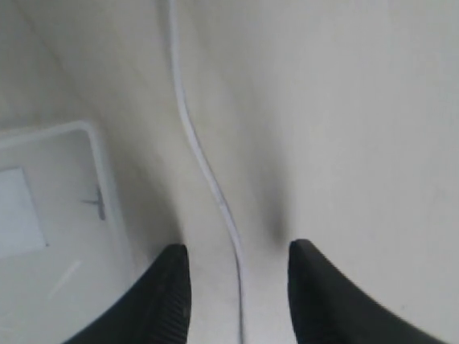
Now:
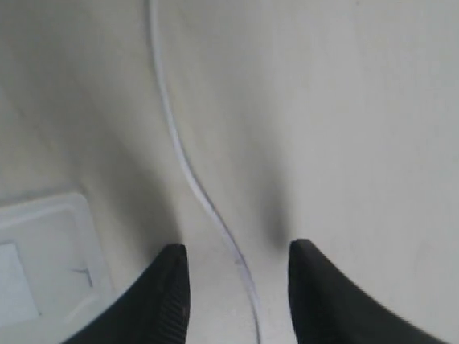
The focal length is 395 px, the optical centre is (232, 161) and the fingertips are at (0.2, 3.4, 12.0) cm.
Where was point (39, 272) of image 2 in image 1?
[48, 201]
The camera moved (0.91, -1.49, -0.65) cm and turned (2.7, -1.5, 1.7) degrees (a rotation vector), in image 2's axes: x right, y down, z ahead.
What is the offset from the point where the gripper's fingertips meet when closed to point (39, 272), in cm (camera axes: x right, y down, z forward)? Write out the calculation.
Match in image 1: (48, 201)
Lens distortion: small
Without the rotation = (48, 201) rotated by (-2.7, 1.5, -1.7) degrees = (61, 225)
Parallax in y = 225 − 272 = -47 px
Pixels from centre = 225 − 161 = 64 px
Depth = (focal length × move down − pixels from centre × move ahead) ÷ parallax = (395 × (-1.49) − 64 × (-0.65)) ÷ (-47) = (-588.55 − (-41.6)) ÷ (-47) = -546.95 ÷ (-47) = 11.6 cm
Right of the camera = (x − centre x) × depth ÷ focal length = (39 − 232) × 11.6 ÷ 395 = -5.7 cm
Down from the camera = (y − centre y) × depth ÷ focal length = (272 − 161) × 11.6 ÷ 395 = 3.3 cm
Offset = (right, down, depth) − fingertips = (-5.7, 3.3, 11.6) − (0.2, 3.4, 12.0) = (-5.9, -0.1, -0.4) cm
Would closing now pinch that exact spot? no
